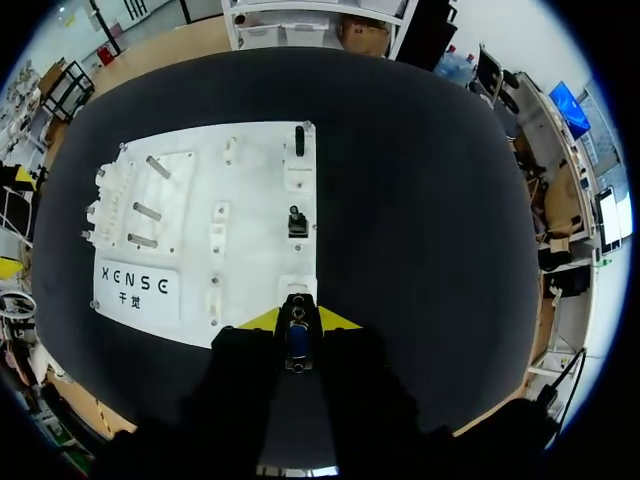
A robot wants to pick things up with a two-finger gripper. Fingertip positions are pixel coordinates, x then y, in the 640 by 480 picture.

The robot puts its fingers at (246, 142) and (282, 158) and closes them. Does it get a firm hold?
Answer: No

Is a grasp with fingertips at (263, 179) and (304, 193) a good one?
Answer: No

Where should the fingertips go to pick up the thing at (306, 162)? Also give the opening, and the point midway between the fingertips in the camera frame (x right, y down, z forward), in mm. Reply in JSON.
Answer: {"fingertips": [[279, 144], [319, 159]], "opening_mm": 43, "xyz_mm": [-9, -80, 194]}

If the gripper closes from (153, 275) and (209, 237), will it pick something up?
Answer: No

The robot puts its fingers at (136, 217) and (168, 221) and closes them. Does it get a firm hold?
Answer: Yes

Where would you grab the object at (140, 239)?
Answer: [[137, 218], [190, 184]]

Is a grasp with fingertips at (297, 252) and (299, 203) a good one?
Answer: Yes

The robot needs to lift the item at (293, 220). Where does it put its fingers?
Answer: [[276, 227], [319, 227]]

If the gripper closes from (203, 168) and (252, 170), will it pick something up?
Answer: No

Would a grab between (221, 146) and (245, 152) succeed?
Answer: Yes

